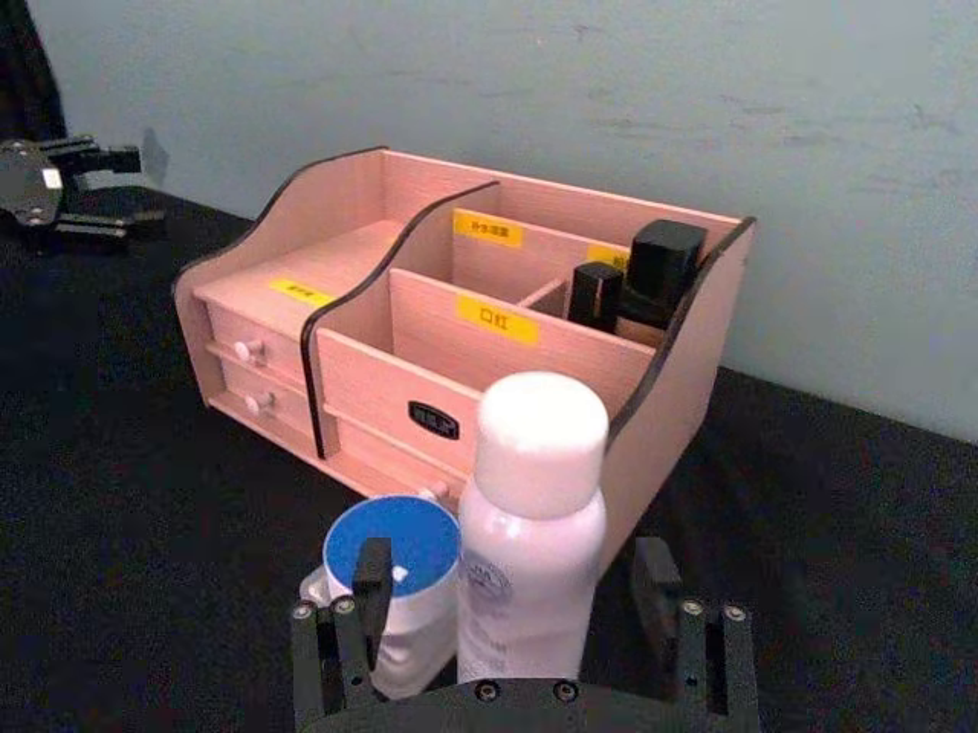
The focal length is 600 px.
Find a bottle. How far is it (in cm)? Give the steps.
Location: (531, 507)
Endpoints: (460, 526), (604, 528)
Apparent size = sqrt((604 - 460)**2 + (528 - 526)**2) = 144 px
Real size ~ 4.0 cm
Depth = focal length * real size / apparent size = 600 * 4.0 / 144 = 16.7 cm
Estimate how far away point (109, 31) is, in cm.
73.2
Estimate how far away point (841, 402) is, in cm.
43.4
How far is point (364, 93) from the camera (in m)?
0.56
